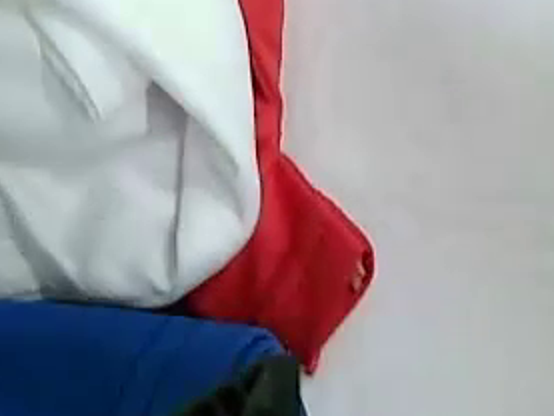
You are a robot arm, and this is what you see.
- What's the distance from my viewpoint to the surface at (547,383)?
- About 20.0 centimetres
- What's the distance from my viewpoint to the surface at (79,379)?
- About 17.3 centimetres
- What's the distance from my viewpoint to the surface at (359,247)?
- About 18.8 centimetres
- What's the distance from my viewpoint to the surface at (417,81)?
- About 22.1 centimetres
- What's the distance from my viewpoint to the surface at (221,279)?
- About 19.6 centimetres
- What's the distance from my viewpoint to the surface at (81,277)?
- About 18.8 centimetres
